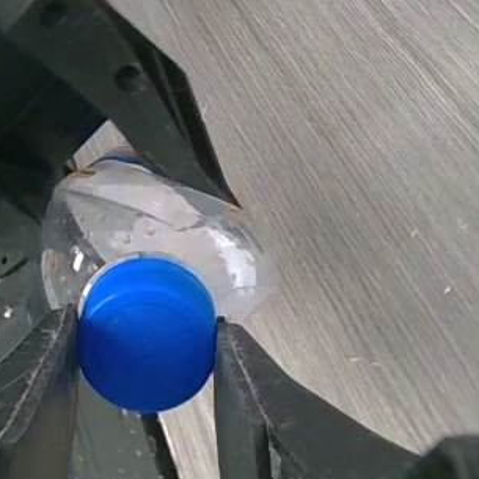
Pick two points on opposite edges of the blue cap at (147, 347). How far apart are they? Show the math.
Real span ~ 3.2 cm
Edges: (147, 258), (147, 412)
Span in the image = 412 - 258 = 154 px
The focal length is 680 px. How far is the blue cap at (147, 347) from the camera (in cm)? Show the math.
Distance from the camera = focal length * real span / span in the image = 680 * 3.2 / 154 = 14.1 cm
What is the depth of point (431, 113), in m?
0.359
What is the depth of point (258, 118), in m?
0.426
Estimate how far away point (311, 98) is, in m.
0.407
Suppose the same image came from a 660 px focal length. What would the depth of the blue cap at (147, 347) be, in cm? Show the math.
Distance from the camera = focal length * real span / span in the image = 660 * 3.2 / 154 = 13.7 cm
